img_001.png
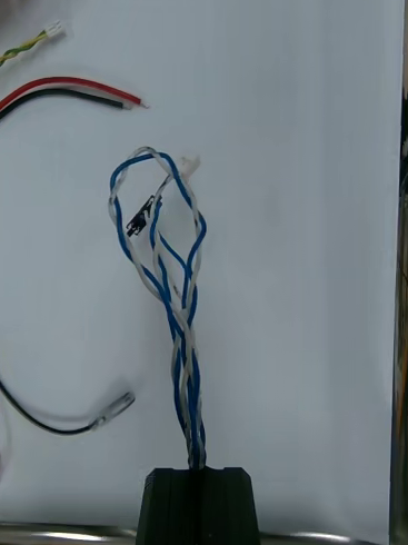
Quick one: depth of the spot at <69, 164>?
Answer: 15.1 cm.
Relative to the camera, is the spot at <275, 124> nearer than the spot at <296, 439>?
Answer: yes
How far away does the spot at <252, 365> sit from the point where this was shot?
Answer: Approximately 16.5 cm.
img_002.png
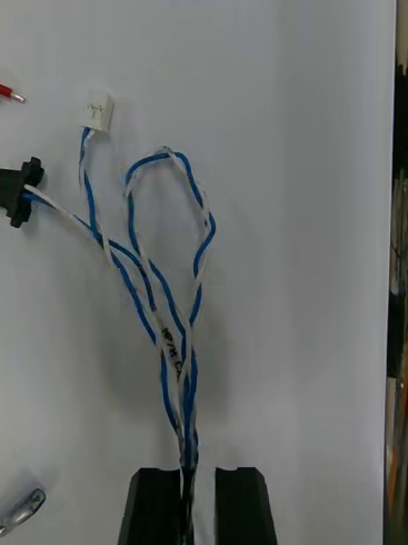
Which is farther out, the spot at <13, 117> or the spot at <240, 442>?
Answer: That would be the spot at <240, 442>.
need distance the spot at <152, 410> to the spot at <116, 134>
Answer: Roughly 7.2 cm in a straight line.
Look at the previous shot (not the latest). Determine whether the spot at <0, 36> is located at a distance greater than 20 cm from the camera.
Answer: no
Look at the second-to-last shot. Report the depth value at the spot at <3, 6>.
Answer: About 14.0 cm from the camera.
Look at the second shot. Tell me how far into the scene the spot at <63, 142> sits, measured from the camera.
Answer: The depth is 9.8 cm.
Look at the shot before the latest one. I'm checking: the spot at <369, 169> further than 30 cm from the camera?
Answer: no
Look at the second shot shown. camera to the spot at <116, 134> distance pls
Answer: Roughly 9.7 cm.
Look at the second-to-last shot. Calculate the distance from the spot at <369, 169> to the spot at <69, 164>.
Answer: About 10.1 cm, straight-line.
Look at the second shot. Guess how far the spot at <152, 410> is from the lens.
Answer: Approximately 11.9 cm.
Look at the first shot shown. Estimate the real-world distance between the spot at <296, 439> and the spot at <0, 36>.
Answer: Roughly 17.9 cm in a straight line.
